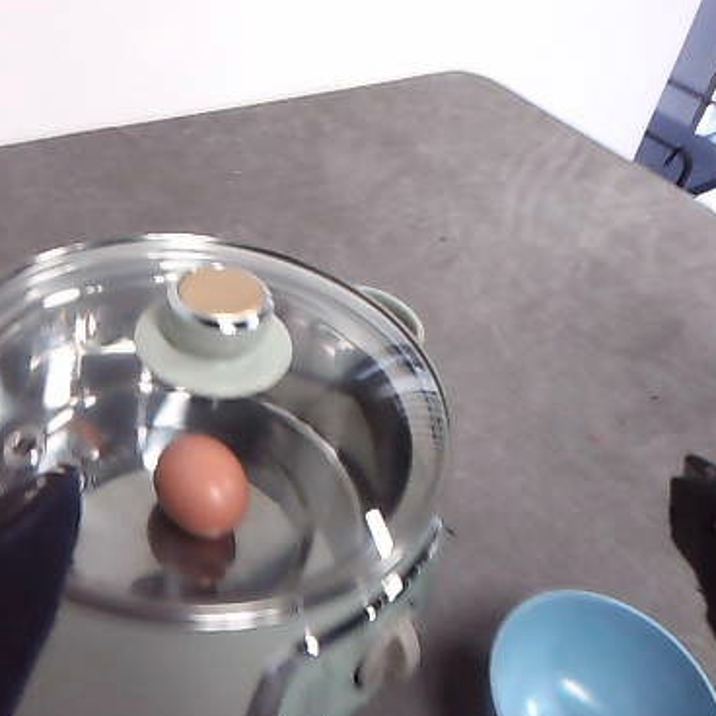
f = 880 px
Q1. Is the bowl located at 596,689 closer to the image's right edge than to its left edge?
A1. yes

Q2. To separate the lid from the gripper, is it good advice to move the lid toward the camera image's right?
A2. no

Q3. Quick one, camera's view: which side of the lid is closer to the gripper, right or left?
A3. right

